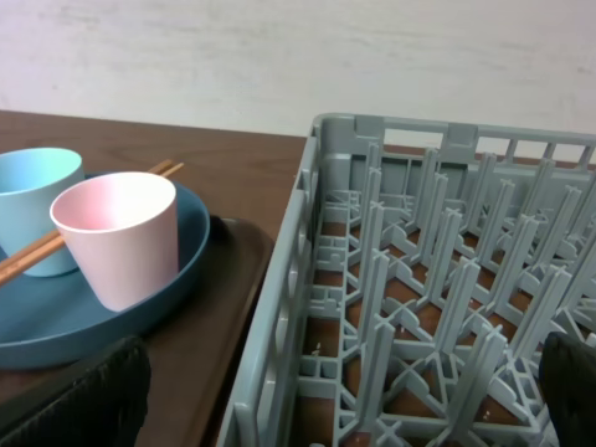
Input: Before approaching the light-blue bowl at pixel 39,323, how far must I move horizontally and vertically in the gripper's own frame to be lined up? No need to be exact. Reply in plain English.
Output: In the end effector's frame, pointing the fingers straight at the light-blue bowl at pixel 39,323 calls for a shift of 21 cm to the left and 11 cm down.
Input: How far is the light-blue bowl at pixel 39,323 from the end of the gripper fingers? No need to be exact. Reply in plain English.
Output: The gap from the gripper tips to the light-blue bowl at pixel 39,323 is around 28 cm.
